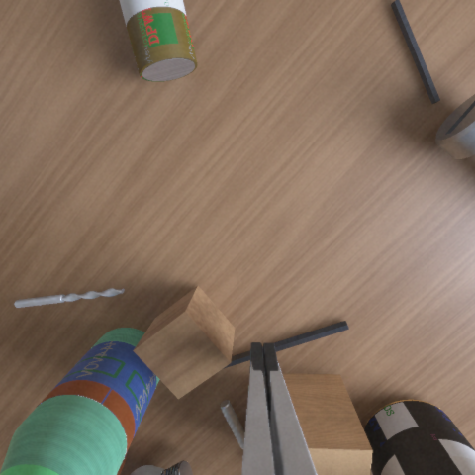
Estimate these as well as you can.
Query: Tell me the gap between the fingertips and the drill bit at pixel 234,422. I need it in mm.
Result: 72 millimeters.
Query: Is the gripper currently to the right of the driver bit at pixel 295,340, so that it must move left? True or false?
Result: False.
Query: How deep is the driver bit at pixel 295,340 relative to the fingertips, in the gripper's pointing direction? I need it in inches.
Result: 1.3 inches.
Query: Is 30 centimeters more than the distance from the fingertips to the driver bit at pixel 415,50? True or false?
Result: True.
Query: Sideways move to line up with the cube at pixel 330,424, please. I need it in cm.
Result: Right: 3.2 centimeters.
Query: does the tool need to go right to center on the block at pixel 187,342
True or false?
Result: False.
